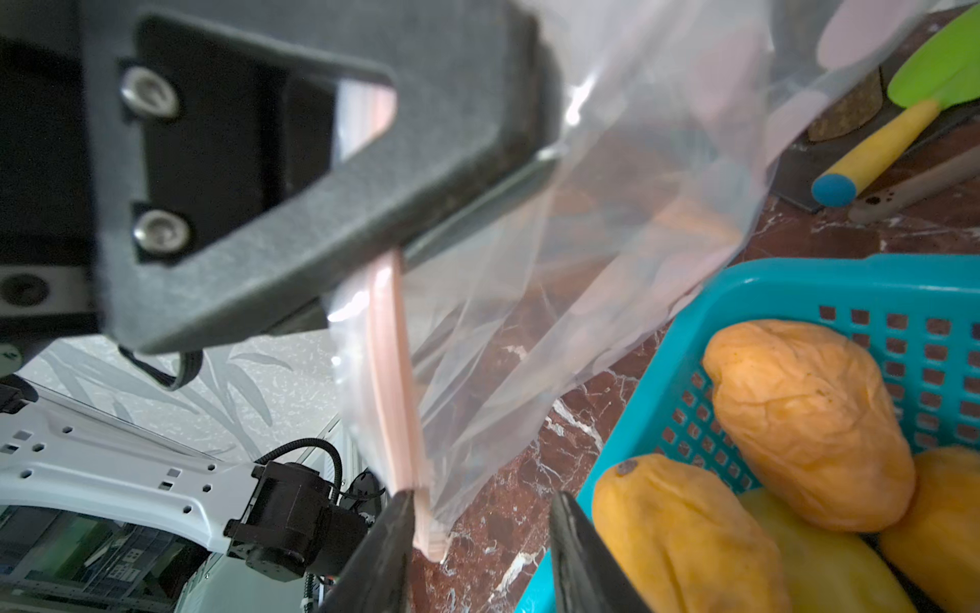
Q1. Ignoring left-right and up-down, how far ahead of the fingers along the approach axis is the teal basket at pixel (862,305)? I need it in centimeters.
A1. 7.2 centimeters

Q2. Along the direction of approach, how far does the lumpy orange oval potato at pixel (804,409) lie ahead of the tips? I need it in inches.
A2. 1.8 inches

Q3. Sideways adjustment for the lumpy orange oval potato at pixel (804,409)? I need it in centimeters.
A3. right: 13.1 centimeters

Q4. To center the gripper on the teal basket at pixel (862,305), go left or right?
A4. right

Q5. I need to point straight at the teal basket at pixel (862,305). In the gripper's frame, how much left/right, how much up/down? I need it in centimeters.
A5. right: 16.5 centimeters / up: 2.3 centimeters

